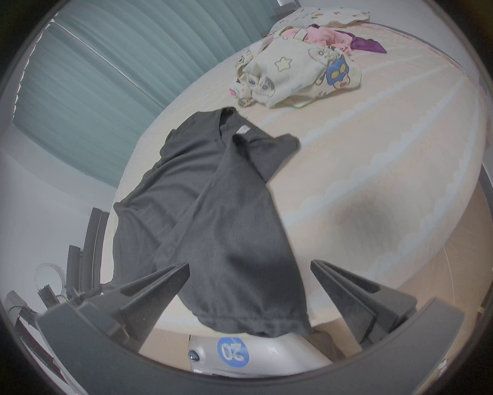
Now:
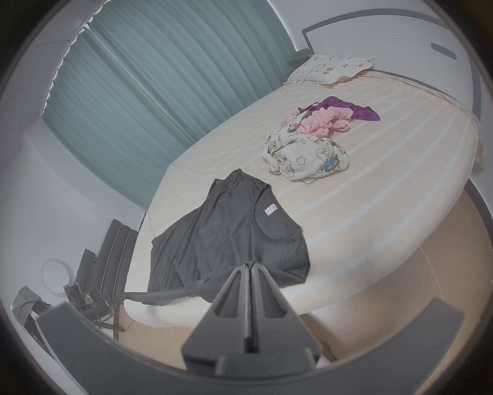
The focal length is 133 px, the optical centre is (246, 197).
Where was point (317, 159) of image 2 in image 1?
[311, 61]
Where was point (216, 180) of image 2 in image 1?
[171, 131]
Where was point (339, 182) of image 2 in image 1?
[351, 103]
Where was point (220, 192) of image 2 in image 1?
[173, 145]
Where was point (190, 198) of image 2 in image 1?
[148, 164]
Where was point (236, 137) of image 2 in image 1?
[205, 86]
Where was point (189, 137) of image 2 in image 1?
[160, 103]
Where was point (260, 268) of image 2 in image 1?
moved
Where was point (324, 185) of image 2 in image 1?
[327, 106]
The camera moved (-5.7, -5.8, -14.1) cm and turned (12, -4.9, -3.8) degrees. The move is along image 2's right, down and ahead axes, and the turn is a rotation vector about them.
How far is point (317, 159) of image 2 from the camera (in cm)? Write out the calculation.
Same point in image 1: (311, 61)
Lens distortion: too large to triangulate
Depth by eye ~ 28.4 cm
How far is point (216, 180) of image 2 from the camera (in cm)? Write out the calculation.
Same point in image 1: (171, 131)
Lens distortion: too large to triangulate
Depth by eye ~ 53.3 cm
